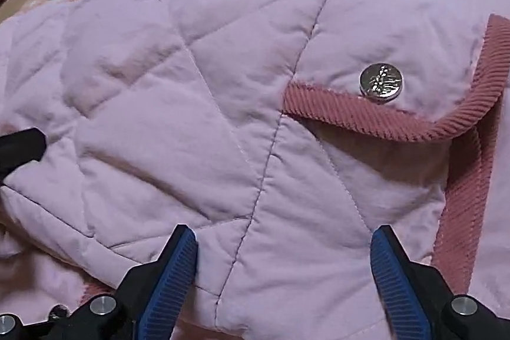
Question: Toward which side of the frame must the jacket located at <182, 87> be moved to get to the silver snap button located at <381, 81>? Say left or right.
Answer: right

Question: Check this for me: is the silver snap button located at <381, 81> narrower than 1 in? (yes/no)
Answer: yes

